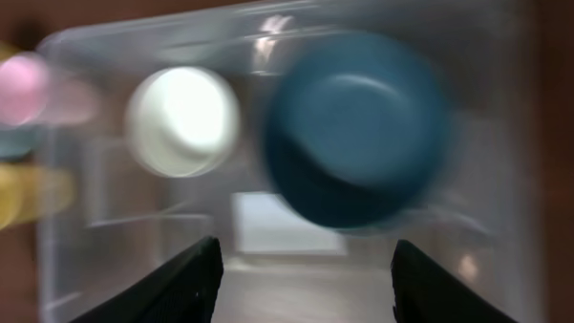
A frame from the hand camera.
closer_to_gripper the small white bowl @ 183,112 or the yellow cup @ 32,183: The small white bowl
camera-to-blue bowl @ 357,126 distance: 316 mm
